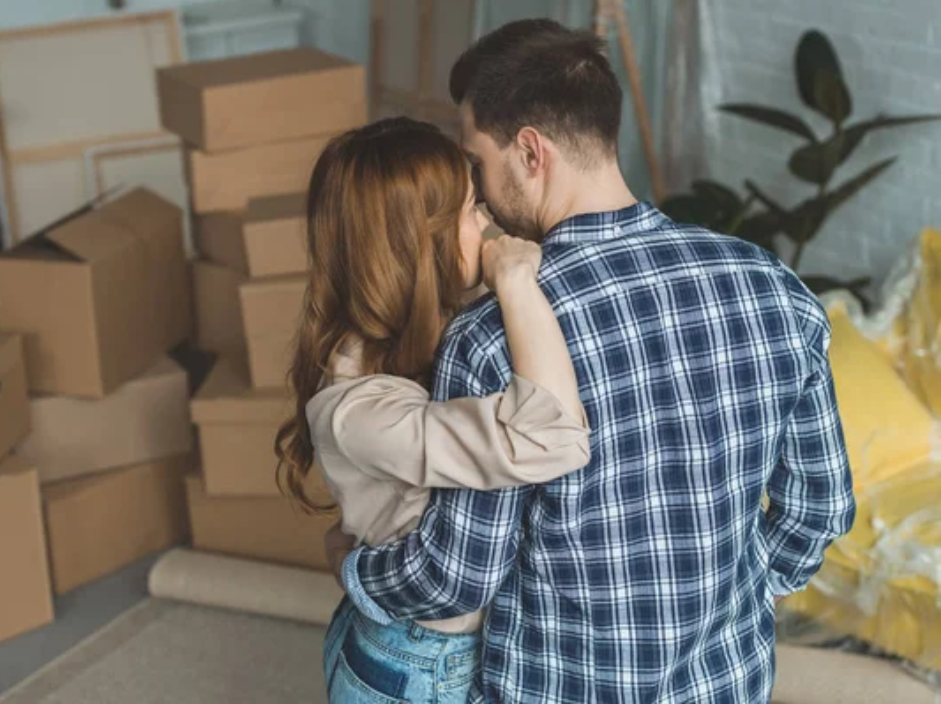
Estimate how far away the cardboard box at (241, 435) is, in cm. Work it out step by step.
Edges: (225, 357), (225, 496)
Actual size ≈ 32.7 cm
Size in the image = 496 - 357 = 139 px
Focal length ≈ 1320 px
Distance from the camera = focal length × actual size / size in the image = 1320 × 32.7 / 139 = 310.5 cm
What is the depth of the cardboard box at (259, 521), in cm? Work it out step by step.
Edges: (186, 497), (334, 522)
Actual size ≈ 36.9 cm
Size in the image = √((334 - 186)² + (522 - 497)²) = 150 px
Distance from the camera = focal length × actual size / size in the image = 1320 × 36.9 / 150 = 324.7 cm
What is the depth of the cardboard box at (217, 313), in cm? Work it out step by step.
Edges: (217, 265), (218, 353)
Actual size ≈ 23.5 cm
Size in the image = √((218 - 217)² + (353 - 265)²) = 88 px
Distance from the camera = focal length × actual size / size in the image = 1320 × 23.5 / 88 = 352.5 cm
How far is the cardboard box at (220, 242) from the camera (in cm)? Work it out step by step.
Edges: (235, 212), (235, 270)
Actual size ≈ 14.7 cm
Size in the image = 270 - 212 = 58 px
Distance from the camera = focal length × actual size / size in the image = 1320 × 14.7 / 58 = 334.6 cm
